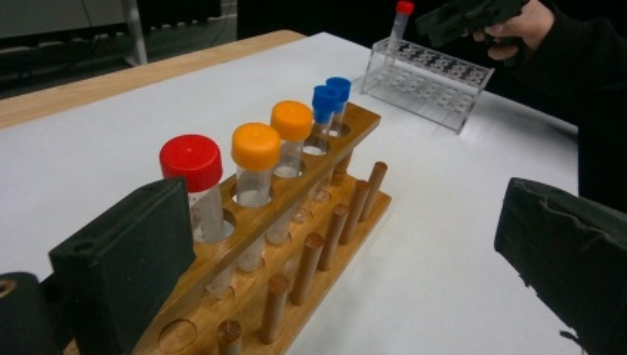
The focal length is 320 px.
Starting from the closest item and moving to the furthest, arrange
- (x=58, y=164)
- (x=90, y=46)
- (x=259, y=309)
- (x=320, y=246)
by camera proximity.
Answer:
1. (x=320, y=246)
2. (x=259, y=309)
3. (x=58, y=164)
4. (x=90, y=46)

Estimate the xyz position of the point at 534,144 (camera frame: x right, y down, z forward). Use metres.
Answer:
(0.309, -0.048, 0.446)

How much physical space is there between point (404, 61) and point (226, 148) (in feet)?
0.87

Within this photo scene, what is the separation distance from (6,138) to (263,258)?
0.903 ft

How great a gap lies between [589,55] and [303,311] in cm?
45.4

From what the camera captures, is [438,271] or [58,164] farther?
[58,164]

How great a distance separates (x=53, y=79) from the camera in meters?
1.51

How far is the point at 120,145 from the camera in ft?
1.02

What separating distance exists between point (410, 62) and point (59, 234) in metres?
0.42

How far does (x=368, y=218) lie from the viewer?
0.27 meters

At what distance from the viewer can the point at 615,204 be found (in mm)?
1194

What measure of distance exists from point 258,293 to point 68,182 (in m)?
0.19

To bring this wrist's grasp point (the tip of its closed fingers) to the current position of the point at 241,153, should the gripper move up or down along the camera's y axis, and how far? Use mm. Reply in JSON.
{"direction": "up", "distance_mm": 18}

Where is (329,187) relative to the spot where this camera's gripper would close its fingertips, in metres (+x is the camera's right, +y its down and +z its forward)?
(0.004, 0.000, 0.168)

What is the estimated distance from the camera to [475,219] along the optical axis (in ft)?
1.01

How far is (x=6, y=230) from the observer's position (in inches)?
8.84

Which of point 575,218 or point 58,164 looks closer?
point 575,218

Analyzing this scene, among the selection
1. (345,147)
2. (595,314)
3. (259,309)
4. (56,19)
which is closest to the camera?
(595,314)

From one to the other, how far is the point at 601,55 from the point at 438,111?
0.19m

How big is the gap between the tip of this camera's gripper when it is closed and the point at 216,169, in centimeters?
4.9

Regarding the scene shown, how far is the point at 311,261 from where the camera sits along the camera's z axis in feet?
0.56

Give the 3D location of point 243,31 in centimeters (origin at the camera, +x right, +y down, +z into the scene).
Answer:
(-34.5, -71.9, 157.2)

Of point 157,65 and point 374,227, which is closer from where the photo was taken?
point 374,227

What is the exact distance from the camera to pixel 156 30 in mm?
2170

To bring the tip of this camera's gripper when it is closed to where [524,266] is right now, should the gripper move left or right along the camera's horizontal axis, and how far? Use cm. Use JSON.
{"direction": "right", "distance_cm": 4.2}

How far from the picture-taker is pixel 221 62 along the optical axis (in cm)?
53.8

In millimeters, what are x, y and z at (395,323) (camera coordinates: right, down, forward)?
(55, 98, 217)
